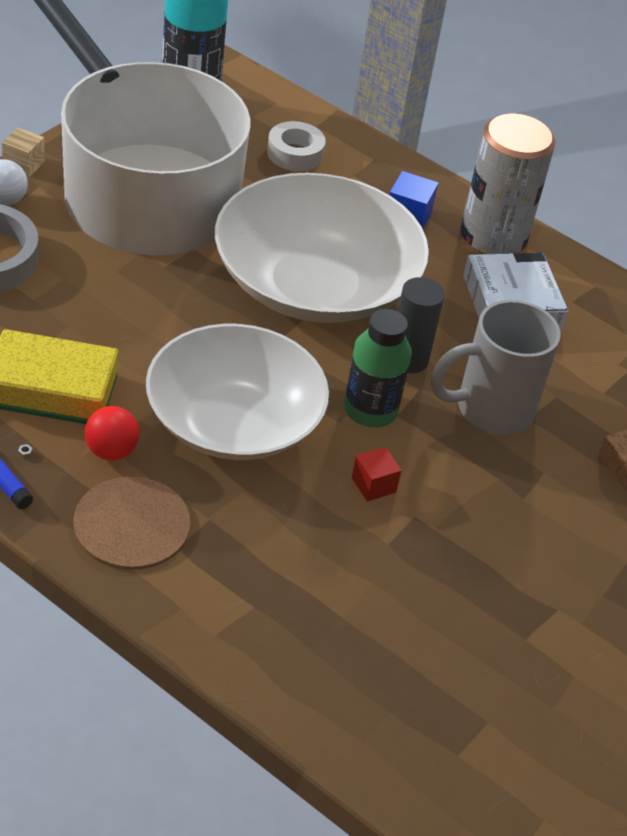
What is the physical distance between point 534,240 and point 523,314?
22.0 cm

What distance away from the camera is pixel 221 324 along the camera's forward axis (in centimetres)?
126.0

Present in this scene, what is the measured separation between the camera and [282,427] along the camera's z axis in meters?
1.234

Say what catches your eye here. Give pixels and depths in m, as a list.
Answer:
- bowl (320, 246): 1.400 m
- pot (148, 137): 1.472 m

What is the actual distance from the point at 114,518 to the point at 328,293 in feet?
1.068

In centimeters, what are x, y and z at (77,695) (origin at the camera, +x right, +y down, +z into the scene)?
(-33.1, 38.9, 210.8)

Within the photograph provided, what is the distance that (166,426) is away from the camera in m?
1.173

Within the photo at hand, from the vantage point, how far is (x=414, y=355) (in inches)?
50.70

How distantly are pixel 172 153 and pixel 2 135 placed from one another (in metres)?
1.597

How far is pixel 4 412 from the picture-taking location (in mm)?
1217

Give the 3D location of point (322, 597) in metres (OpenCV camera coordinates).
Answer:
(0.006, 0.134, 1.125)

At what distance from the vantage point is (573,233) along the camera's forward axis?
2.963 m

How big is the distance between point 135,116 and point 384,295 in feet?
1.030

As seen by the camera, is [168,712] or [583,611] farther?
[168,712]

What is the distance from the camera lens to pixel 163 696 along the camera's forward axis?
212.2 cm

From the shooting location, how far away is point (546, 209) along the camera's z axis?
3.006 m

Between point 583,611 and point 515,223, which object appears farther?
point 515,223

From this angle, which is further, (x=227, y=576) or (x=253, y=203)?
(x=253, y=203)
